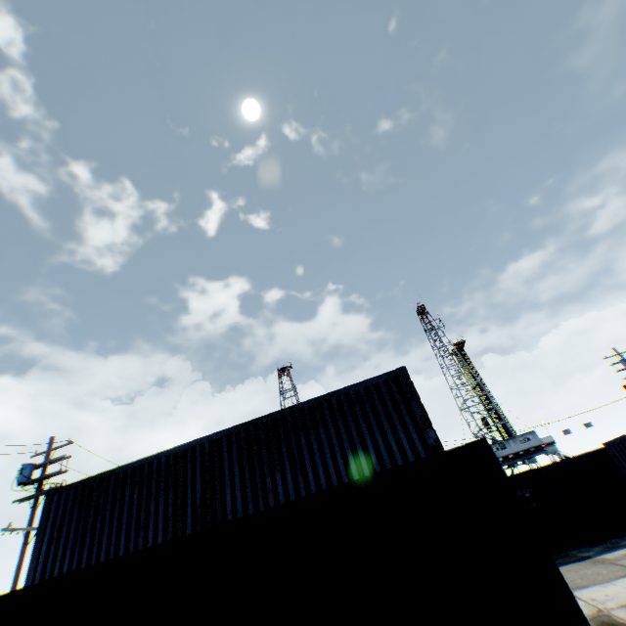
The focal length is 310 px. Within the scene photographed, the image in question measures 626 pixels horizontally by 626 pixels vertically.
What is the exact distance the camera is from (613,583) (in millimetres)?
7863

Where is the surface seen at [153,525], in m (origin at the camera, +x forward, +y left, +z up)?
(8.79, 4.49, -5.97)

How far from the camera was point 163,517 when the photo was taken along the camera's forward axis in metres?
8.82

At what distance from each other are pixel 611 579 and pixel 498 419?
46.5m

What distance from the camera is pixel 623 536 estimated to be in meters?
12.2

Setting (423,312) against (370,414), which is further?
(423,312)

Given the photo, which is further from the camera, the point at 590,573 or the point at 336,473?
the point at 590,573

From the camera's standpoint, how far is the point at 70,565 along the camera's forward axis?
8.84 metres

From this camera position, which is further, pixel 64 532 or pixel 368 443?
pixel 64 532

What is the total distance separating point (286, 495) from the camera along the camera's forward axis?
8289 millimetres

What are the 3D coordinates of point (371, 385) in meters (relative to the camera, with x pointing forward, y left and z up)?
(9.21, -1.71, -2.14)

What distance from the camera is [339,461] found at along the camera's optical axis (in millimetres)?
8359

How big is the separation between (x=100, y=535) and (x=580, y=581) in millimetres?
13655

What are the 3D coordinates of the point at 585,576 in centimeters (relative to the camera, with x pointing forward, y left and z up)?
(900, -783, -758)

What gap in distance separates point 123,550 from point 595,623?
36.3ft

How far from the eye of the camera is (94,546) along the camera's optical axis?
894 centimetres

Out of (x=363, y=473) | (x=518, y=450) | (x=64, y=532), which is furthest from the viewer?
(x=518, y=450)

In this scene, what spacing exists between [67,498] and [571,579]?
15.5 metres

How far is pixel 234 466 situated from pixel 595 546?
14262mm

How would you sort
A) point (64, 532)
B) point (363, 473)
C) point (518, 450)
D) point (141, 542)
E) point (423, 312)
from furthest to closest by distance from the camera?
1. point (423, 312)
2. point (518, 450)
3. point (64, 532)
4. point (141, 542)
5. point (363, 473)

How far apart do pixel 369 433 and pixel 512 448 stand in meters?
44.1

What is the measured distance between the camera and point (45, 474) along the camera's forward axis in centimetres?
1417

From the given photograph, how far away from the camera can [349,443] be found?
8531 millimetres
